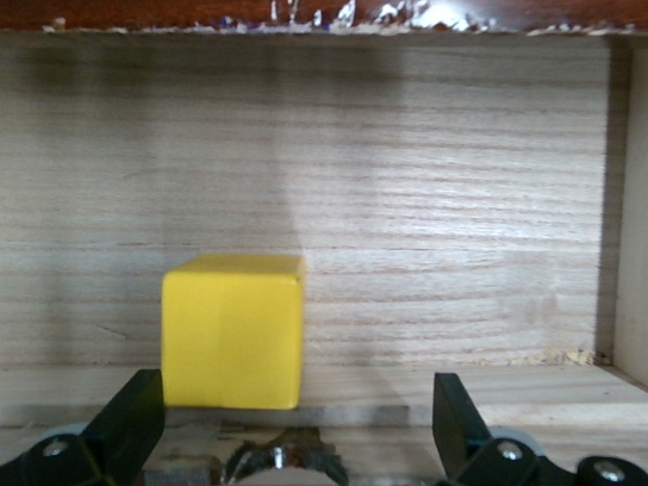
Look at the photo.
whats the distance to the yellow block at x=232, y=330 from the gripper fingers
Report lengths in mm.
31 mm, roughly.
